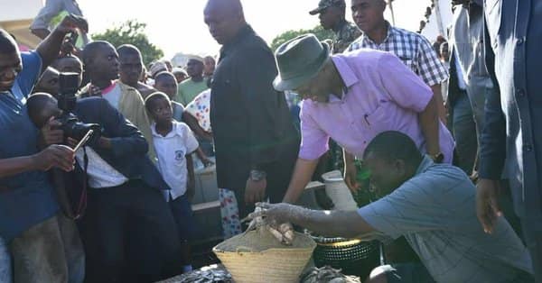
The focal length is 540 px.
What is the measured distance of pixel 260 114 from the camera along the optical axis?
12.7 ft

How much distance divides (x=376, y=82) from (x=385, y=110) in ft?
0.55

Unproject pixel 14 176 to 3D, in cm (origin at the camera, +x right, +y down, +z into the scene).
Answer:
(-143, 19, 301)

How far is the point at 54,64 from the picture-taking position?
412 cm

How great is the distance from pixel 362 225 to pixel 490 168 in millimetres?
590

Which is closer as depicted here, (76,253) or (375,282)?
(375,282)

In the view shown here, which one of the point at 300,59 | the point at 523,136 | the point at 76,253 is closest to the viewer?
the point at 523,136

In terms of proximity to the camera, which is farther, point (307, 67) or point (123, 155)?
point (123, 155)

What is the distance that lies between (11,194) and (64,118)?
53 cm

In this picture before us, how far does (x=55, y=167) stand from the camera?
3221 mm

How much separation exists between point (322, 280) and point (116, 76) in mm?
2320

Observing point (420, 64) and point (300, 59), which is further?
point (420, 64)

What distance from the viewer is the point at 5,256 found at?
2.97 meters

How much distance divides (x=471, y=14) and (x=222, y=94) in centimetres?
176

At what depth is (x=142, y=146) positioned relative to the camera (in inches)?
146

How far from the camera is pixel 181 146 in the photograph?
4.66 meters

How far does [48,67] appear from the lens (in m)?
3.88

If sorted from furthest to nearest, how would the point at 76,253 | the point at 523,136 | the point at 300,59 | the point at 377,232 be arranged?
1. the point at 76,253
2. the point at 300,59
3. the point at 377,232
4. the point at 523,136

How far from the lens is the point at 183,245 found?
440cm

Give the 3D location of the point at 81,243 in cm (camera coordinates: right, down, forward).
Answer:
(-126, 68, 357)

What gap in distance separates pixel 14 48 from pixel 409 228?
2283 millimetres

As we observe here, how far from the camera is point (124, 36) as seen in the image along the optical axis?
37.4 meters

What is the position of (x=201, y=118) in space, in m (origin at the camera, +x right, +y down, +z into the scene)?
(-0.73, -0.24, 5.68)
